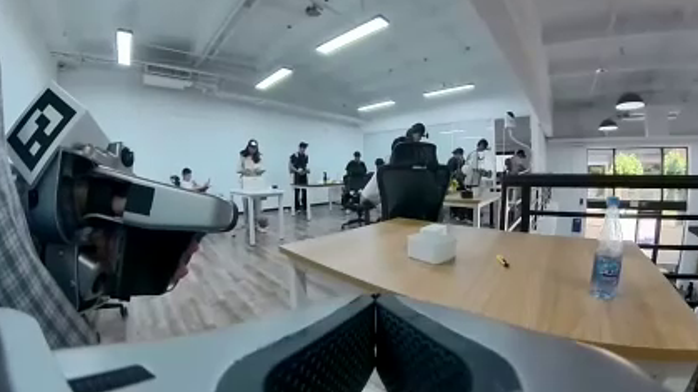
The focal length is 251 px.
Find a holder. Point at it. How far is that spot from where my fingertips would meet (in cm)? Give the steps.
Where the fingertips would meet: at (362, 296), depth ~ 10.7 cm
Holder: at (432, 242), depth ~ 74.5 cm
Forward = object depth - fingertip depth = 74.5 - 10.7 = 63.8 cm
Right of the fingertips ~ 17.2 cm
Down from the fingertips ~ 14.5 cm
Distance = sqrt(forward**2 + right**2 + down**2) = sqrt(63.8**2 + 17.2**2 + 14.5**2) = 67.7 cm
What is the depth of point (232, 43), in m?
4.31
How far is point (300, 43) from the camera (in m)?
4.67
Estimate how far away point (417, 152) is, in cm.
157.4
